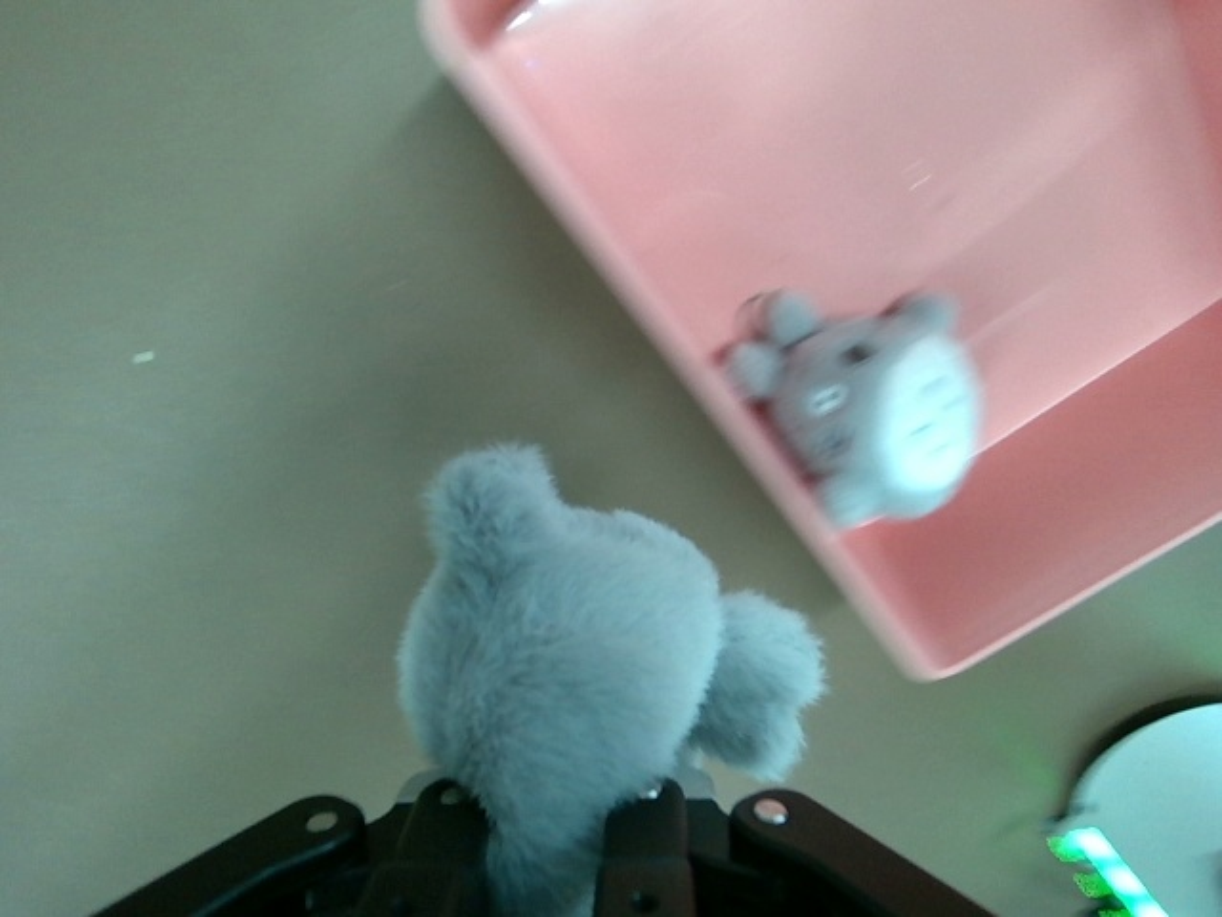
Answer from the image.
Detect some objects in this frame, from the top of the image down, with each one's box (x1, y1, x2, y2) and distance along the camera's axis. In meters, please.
pink plastic bin: [422, 0, 1222, 678], 0.320 m
gray plush toy: [729, 290, 981, 527], 0.289 m
gray plush toy: [399, 447, 823, 917], 0.126 m

